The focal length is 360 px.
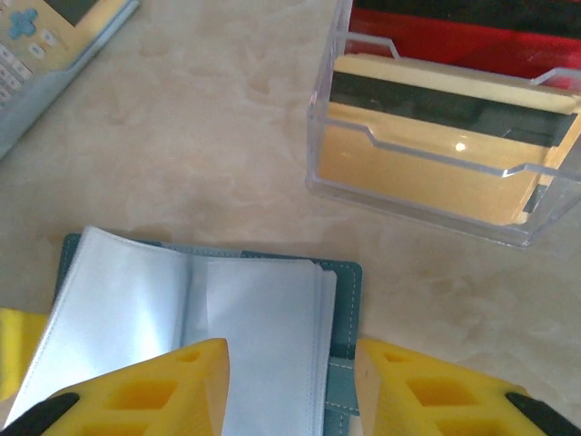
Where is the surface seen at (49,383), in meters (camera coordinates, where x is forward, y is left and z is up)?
(0.151, 0.103, -0.069)

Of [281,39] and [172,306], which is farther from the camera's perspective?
[281,39]

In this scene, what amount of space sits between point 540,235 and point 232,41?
0.607 feet

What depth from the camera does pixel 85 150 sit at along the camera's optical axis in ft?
0.679

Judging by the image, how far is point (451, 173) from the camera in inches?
5.68

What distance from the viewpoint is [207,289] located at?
16.7 centimetres

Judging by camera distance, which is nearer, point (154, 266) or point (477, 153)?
point (477, 153)

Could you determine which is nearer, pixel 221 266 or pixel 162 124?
pixel 221 266

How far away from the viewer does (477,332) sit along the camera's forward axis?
6.10 inches

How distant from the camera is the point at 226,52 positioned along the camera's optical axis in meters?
0.201

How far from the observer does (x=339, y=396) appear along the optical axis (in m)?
0.157

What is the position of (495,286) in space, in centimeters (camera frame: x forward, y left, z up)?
(15.7, -9.1, -2.9)

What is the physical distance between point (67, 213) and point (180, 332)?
0.101m

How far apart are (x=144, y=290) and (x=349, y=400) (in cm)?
10.5

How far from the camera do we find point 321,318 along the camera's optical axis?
0.160m

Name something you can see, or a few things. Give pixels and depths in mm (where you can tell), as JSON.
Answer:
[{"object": "clear stand", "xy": [313, 145]}, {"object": "pale calculator", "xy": [45, 45], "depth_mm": 205}]

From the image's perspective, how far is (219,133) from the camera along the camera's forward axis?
0.635 feet

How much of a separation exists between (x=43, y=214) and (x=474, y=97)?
0.228 meters
